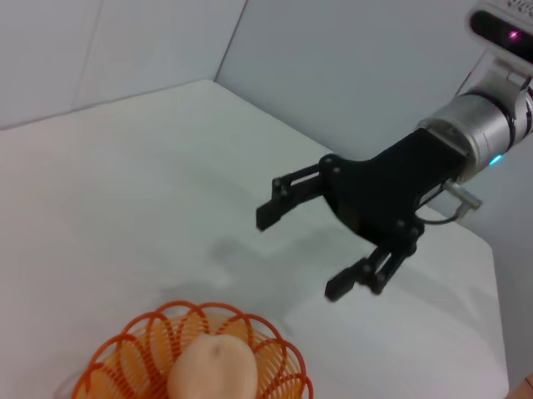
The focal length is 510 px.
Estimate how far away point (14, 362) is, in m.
0.327
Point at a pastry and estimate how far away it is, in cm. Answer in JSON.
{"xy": [212, 369], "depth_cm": 32.5}
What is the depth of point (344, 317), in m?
0.514
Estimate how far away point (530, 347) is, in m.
0.897
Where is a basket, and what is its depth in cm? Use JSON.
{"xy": [117, 357], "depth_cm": 32.2}
